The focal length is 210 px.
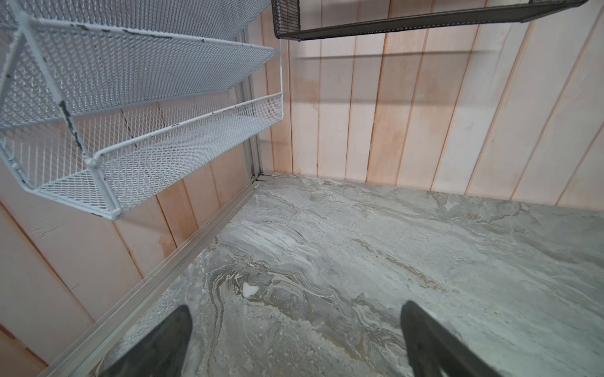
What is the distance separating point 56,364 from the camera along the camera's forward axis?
0.727 feet

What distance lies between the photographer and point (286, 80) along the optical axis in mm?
455

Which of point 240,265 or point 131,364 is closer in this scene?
point 131,364

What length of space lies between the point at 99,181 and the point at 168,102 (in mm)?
196

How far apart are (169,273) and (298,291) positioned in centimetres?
18.4

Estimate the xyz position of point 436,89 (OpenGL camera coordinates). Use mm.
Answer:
(251, 172, -381)

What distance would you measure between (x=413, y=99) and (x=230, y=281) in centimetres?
42.6

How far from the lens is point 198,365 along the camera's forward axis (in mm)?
196

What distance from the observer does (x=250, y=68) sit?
351 mm

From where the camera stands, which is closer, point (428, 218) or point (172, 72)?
point (172, 72)

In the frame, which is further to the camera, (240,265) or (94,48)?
(240,265)

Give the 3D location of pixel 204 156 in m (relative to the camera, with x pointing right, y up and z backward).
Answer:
(-0.104, 0.036, -0.235)

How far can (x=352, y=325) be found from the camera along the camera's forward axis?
21.8 centimetres

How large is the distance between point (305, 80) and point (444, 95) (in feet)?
0.861

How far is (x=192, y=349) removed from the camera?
0.207 meters

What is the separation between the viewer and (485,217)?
343mm

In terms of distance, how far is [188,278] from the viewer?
0.278 meters
